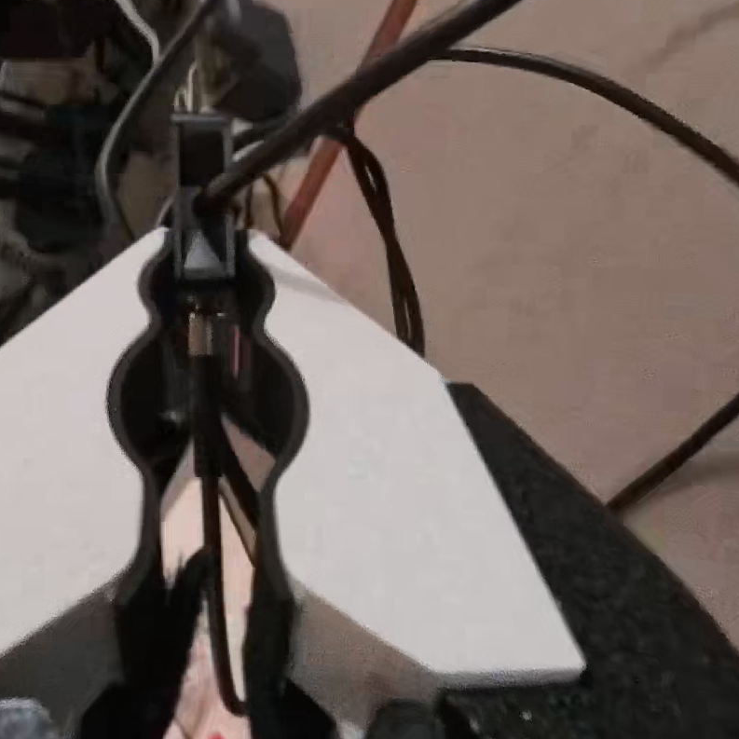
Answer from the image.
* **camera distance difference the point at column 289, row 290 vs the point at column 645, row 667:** 1.6 inches.
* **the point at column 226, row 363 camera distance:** 5.0 inches.
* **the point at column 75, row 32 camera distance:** 78.4 inches.
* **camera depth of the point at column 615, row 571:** 3.2 inches.
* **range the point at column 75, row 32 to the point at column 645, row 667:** 92.4 inches.
